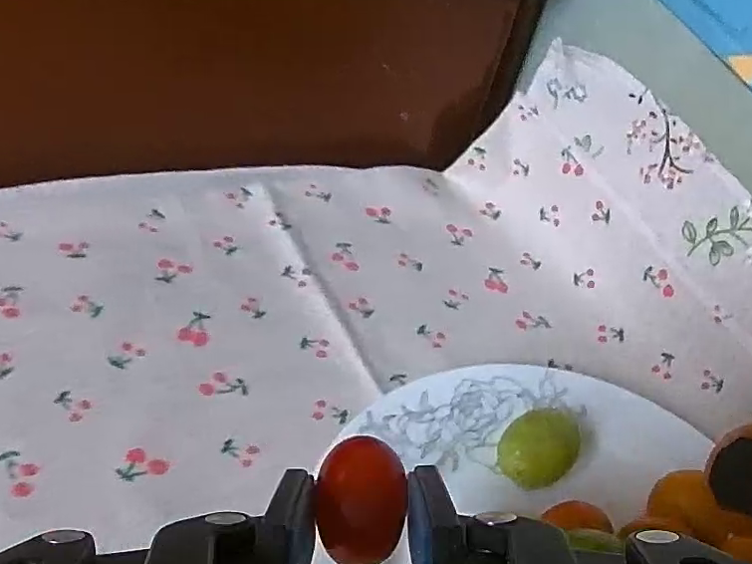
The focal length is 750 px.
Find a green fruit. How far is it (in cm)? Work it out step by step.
Pixel: (539, 448)
Opposite edges: (540, 408), (540, 489)
Size in the image = 489 − 408 = 81 px
Real size ≈ 3.0 cm
Depth = focal length × real size ÷ size in the image = 750 × 3.0 ÷ 81 = 27.8 cm
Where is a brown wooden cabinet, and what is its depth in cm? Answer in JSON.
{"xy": [69, 18], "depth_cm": 28.3}
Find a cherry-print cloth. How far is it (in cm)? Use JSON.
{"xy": [19, 337], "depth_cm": 26.7}
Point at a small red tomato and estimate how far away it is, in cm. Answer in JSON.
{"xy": [363, 501], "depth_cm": 13.6}
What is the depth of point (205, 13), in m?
0.311
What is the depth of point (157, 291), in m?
0.305
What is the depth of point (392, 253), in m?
0.365
